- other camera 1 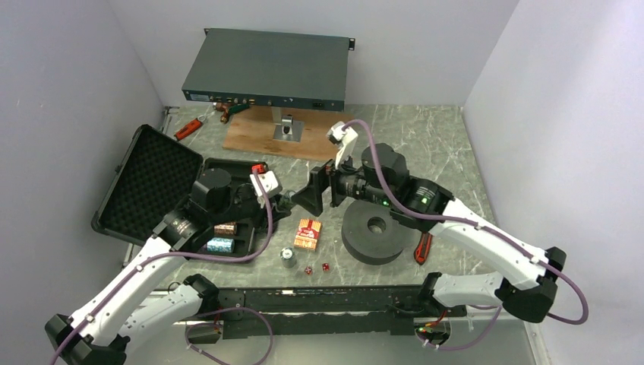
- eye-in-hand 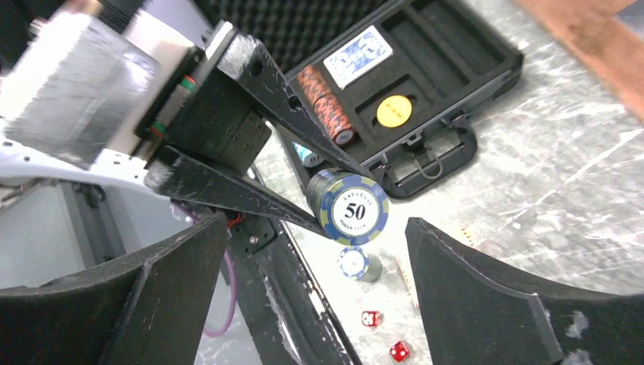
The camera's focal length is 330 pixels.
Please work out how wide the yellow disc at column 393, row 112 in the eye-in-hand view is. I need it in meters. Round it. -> about 0.05 m
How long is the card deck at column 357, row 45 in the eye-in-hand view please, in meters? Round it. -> about 0.09 m
